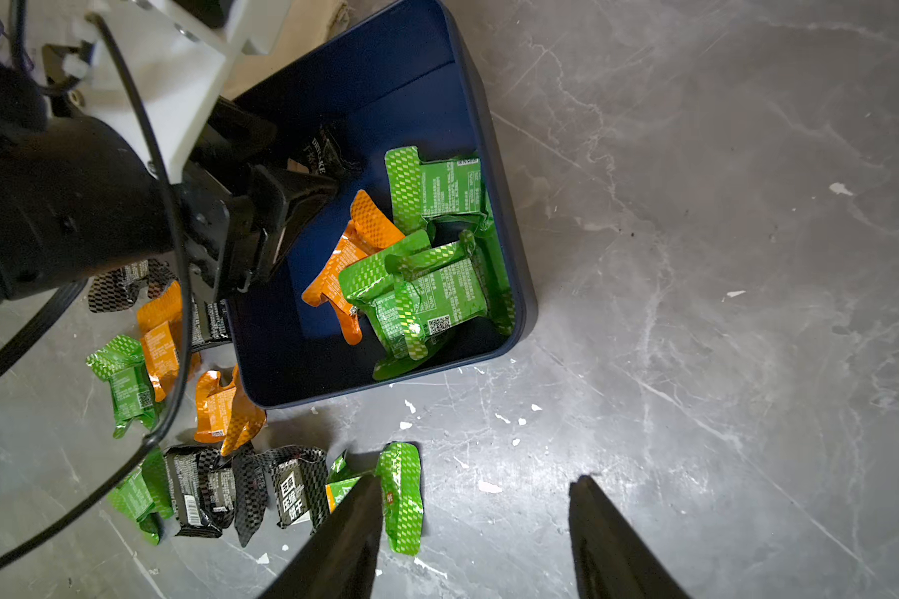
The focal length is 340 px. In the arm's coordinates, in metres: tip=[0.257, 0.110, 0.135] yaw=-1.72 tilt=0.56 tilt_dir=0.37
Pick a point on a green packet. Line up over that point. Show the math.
Green packet: at (118, 367)
Where the gripper would land: (527, 387)
Gap right in the image: about -0.382 m
Gap up in the image: about -0.006 m, ignoring height (the point only appears above the landing spot because of the viewpoint)
Image right, in the arm's axes = (cos(yaw), sin(yaw)) = (cos(-1.72), sin(-1.72)) = (-0.149, -0.989)
Image up, in the arm's axes = (-sin(yaw), cos(yaw)) = (0.989, -0.149)
Move = gap right * image right + gap up * image up = -0.382 * (-0.149, -0.989) + (-0.006) * (0.989, -0.149) = (0.051, 0.379) m
Goal = tip + move = (0.257, 0.110) + (0.051, 0.379) = (0.308, 0.489) m
Length of the move = sqrt(0.051^2 + 0.379^2) = 0.382 m
Lined up to begin with (within 0.02 m)? 0.382 >= 0.02, so no
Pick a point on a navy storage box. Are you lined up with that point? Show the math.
Navy storage box: at (391, 82)
Where the gripper would land: (527, 387)
Gap right in the image: about -0.093 m
Gap up in the image: about 0.196 m
Image right, in the arm's axes = (cos(yaw), sin(yaw)) = (cos(-1.72), sin(-1.72)) = (-0.149, -0.989)
Image up, in the arm's axes = (-sin(yaw), cos(yaw)) = (0.989, -0.149)
Move = gap right * image right + gap up * image up = -0.093 * (-0.149, -0.989) + 0.196 * (0.989, -0.149) = (0.208, 0.063) m
Goal = tip + move = (0.257, 0.110) + (0.208, 0.063) = (0.465, 0.173) m
Length of the move = sqrt(0.208^2 + 0.063^2) = 0.217 m
Lined up (within 0.02 m)? 0.217 >= 0.02, so no
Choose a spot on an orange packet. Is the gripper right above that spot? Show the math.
Orange packet: at (161, 315)
Where the gripper would land: (527, 387)
Gap right in the image: about -0.340 m
Gap up in the image: about 0.040 m
Image right, in the arm's axes = (cos(yaw), sin(yaw)) = (cos(-1.72), sin(-1.72)) = (-0.149, -0.989)
Image up, in the arm's axes = (-sin(yaw), cos(yaw)) = (0.989, -0.149)
Move = gap right * image right + gap up * image up = -0.340 * (-0.149, -0.989) + 0.040 * (0.989, -0.149) = (0.090, 0.330) m
Goal = tip + move = (0.257, 0.110) + (0.090, 0.330) = (0.347, 0.440) m
Length of the move = sqrt(0.090^2 + 0.330^2) = 0.342 m
Lined up (within 0.02 m)? 0.342 >= 0.02, so no
